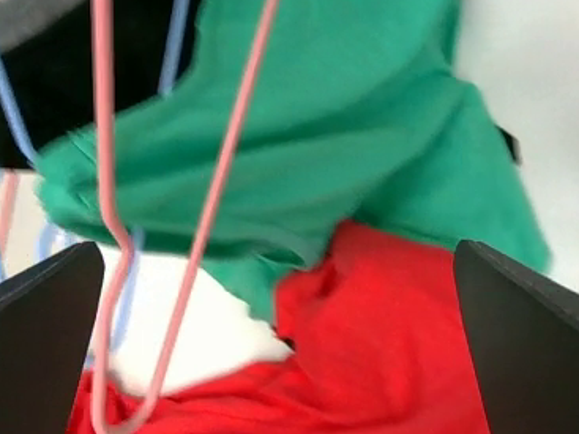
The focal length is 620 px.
How far does the surface at x=556, y=22 lie from the point of view of this shot? In centimeters, please.
48.8cm
What distance is the surface at x=169, y=141 from the camera at? In centimeters, please.
26.1cm
what depth is the surface at x=41, y=174 at
In centimeters, please.
22.3cm
how far away is the surface at x=164, y=229 from the camera in this shot
In centimeters, please.
26.9cm
